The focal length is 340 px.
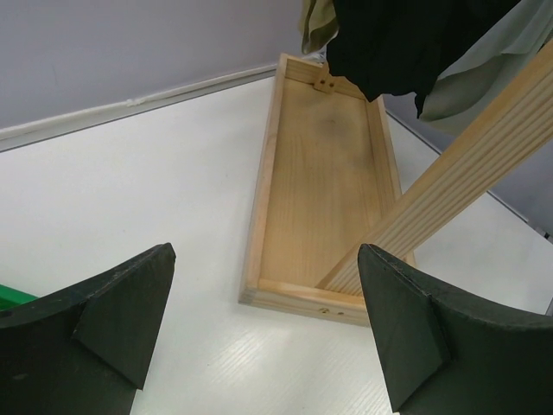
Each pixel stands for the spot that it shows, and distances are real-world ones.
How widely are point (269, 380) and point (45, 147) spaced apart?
45.7 cm

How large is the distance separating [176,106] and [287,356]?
0.474 metres

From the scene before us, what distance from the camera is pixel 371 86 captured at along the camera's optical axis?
0.478 m

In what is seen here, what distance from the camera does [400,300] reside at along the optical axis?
10.1 centimetres

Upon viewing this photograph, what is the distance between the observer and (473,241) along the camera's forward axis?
23.99 inches

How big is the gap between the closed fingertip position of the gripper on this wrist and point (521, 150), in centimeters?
19.7

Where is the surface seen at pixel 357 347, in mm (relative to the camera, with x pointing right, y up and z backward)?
(101, -173, -433)

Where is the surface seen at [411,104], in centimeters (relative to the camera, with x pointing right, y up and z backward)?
(32.1, 26.1, -81.2)

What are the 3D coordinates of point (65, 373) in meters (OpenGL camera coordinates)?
(-0.048, -0.036, -0.075)

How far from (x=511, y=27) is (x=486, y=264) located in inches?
15.88

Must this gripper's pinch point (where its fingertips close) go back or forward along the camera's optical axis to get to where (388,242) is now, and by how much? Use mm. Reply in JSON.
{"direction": "forward", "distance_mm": 176}

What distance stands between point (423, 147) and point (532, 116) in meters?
0.576

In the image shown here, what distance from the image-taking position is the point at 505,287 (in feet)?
1.840

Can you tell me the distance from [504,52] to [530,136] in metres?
0.156

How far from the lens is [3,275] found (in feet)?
1.238

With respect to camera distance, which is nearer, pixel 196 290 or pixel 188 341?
pixel 188 341

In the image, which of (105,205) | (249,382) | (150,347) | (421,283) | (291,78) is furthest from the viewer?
(291,78)

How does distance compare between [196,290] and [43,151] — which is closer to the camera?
[196,290]

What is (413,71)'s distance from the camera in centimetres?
41.4

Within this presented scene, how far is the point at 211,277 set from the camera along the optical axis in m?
0.439

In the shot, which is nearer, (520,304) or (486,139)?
(486,139)

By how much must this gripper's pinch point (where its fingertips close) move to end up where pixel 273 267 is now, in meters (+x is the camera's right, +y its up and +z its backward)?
(-0.002, -0.060, -0.319)

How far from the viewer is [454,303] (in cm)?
8.0

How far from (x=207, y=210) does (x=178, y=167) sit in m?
0.095

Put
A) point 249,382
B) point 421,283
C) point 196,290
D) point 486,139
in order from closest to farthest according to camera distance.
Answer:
point 421,283 → point 486,139 → point 249,382 → point 196,290

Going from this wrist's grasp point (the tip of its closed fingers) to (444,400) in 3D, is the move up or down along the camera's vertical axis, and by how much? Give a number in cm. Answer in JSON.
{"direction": "down", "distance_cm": 2.8}

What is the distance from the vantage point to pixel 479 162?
0.239m
